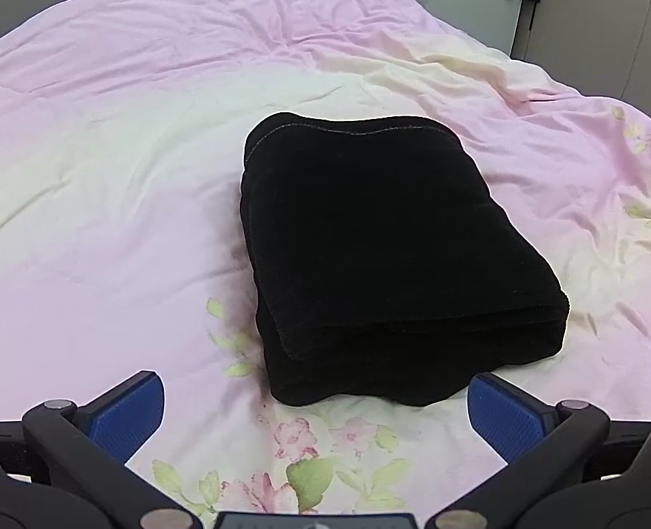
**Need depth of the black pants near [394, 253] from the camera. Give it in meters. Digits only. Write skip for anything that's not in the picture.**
0.387

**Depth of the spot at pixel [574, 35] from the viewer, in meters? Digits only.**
1.466

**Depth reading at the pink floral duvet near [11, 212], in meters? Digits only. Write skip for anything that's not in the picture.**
0.477

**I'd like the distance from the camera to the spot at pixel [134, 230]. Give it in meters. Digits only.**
0.469

